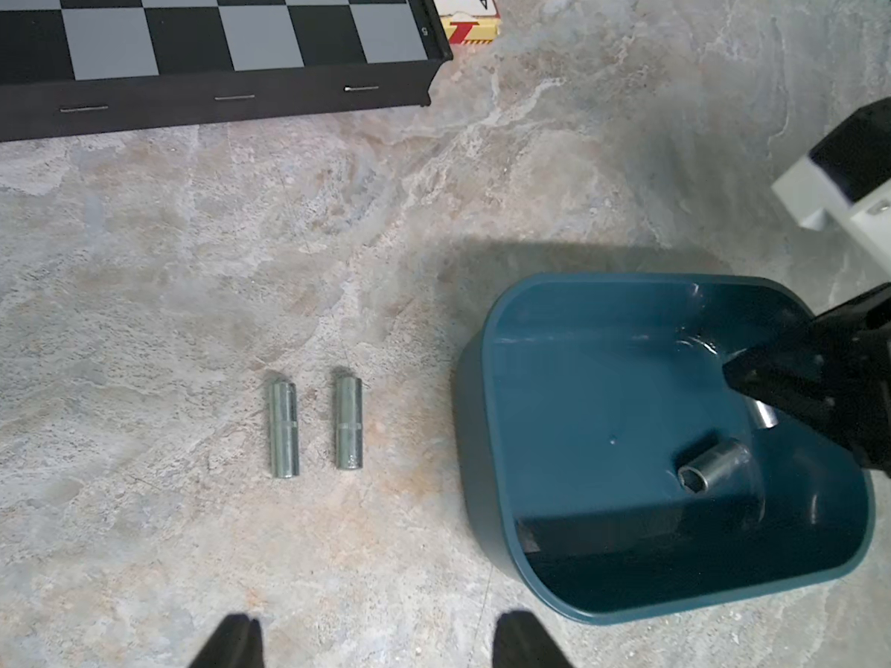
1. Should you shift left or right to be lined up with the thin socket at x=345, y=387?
Left
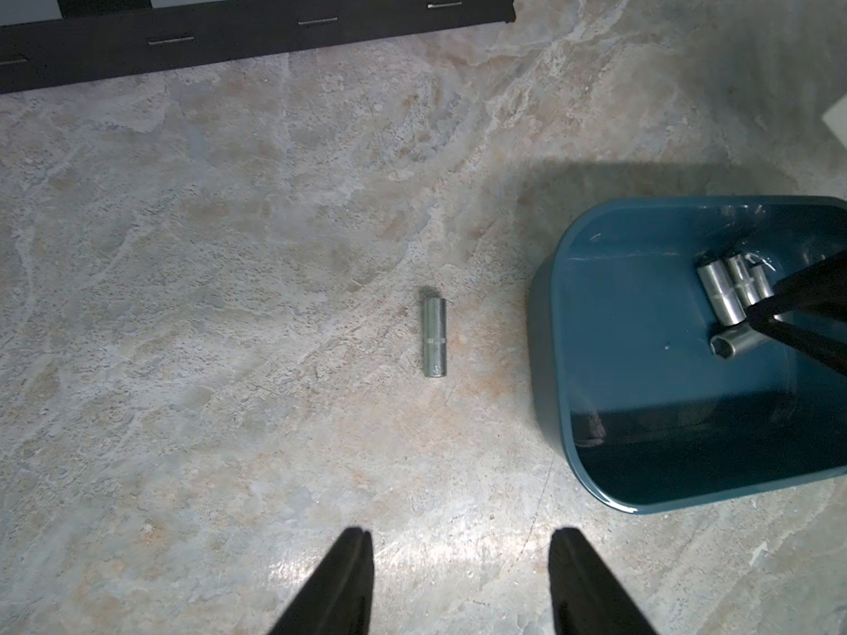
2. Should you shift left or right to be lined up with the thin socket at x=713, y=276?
Right
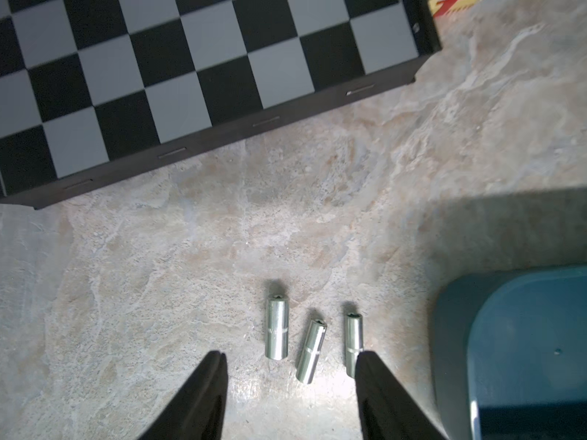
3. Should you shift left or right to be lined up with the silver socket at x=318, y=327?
Right
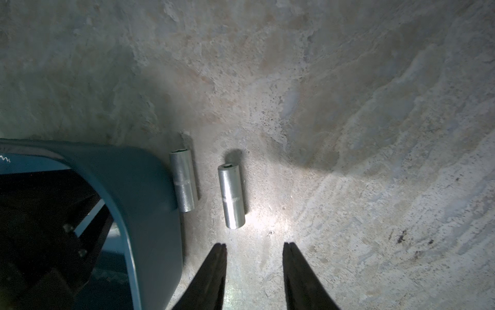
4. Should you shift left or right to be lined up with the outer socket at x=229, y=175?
Left
